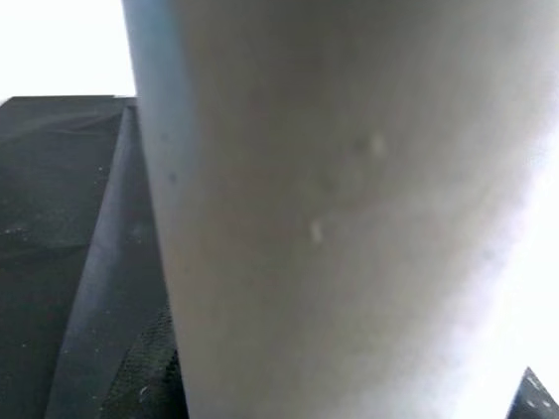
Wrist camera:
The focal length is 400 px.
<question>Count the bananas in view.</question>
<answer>None</answer>
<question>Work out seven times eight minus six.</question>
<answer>50</answer>
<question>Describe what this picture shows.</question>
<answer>A smooth, blurry greyish-beige surface fills most of the view up close, with dark, dusty material on the left and a bright white background.</answer>
<question>Work out which of the surface at 65,349 and the point seen at 349,212 is closer to the camera.</question>
<answer>the point seen at 349,212</answer>
<question>depth of the surface at 386,400</question>
<answer>about 59 mm</answer>
<question>When you look at this photo, can you tell me which of the two, the surface at 326,199 or the surface at 126,285, is positioned farther away from the camera that took it?</question>
<answer>the surface at 126,285</answer>
<question>distance from camera to the surface at 220,221?</question>
<answer>about 51 mm</answer>
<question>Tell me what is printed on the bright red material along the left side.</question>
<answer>The material on the left is black, not red, and no print is visible on it.</answer>
